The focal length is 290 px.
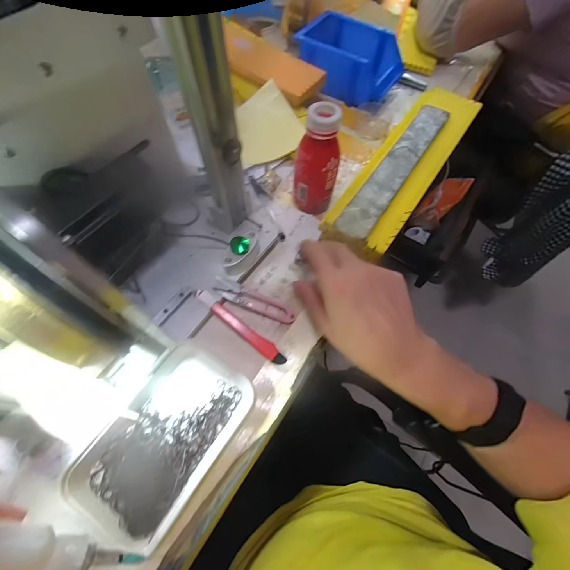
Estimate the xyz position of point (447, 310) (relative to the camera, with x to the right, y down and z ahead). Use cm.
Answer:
(74.2, 11.7, 130.5)

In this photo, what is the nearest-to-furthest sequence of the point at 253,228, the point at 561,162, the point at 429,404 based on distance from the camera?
the point at 429,404
the point at 253,228
the point at 561,162

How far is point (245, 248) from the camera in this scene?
0.35m

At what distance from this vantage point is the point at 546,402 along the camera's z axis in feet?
3.67

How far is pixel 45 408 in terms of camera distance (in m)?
0.27

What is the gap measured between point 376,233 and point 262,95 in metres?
0.34

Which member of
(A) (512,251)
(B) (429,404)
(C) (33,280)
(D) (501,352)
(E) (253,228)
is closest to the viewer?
(C) (33,280)

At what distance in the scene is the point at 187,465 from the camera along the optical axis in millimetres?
273

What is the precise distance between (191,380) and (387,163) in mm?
366

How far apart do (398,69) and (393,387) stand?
0.59 metres

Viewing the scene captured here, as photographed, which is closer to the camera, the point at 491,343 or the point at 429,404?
the point at 429,404

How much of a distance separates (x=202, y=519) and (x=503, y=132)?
3.902ft

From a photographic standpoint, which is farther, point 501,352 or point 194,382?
point 501,352

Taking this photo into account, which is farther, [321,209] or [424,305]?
[424,305]

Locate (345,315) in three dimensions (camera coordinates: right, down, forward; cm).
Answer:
(5.7, 2.9, 26.8)

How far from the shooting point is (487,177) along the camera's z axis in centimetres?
99.5

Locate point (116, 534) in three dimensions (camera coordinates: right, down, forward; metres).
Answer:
(-0.147, 0.217, 0.243)

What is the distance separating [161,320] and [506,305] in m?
1.35

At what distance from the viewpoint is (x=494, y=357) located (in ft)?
4.02

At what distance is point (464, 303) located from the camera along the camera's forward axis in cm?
126.2

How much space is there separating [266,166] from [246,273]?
197 mm

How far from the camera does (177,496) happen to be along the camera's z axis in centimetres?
25.9

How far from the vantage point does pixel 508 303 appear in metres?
1.17
